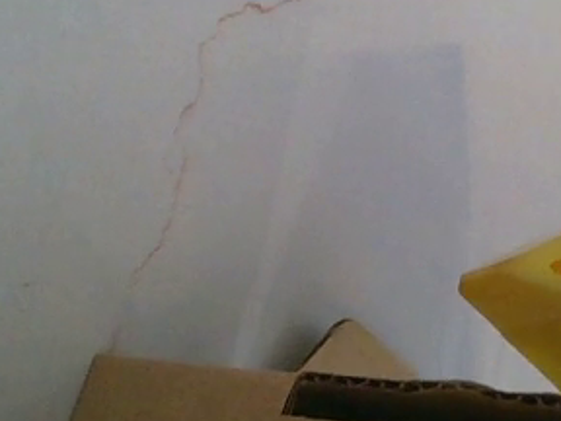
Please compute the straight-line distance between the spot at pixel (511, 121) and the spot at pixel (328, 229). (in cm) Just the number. 21
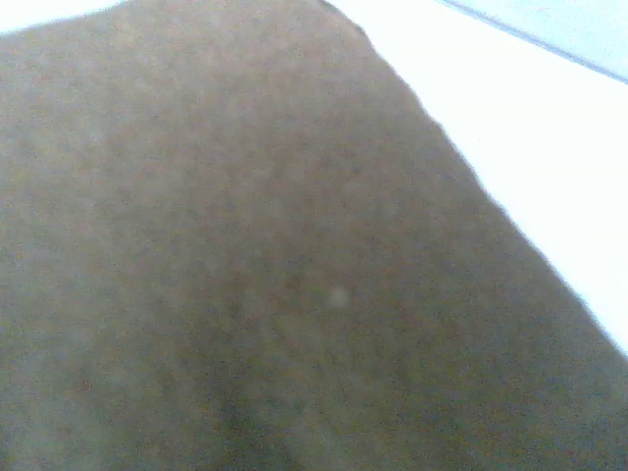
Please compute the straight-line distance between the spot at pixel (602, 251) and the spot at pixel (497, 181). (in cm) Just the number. 8
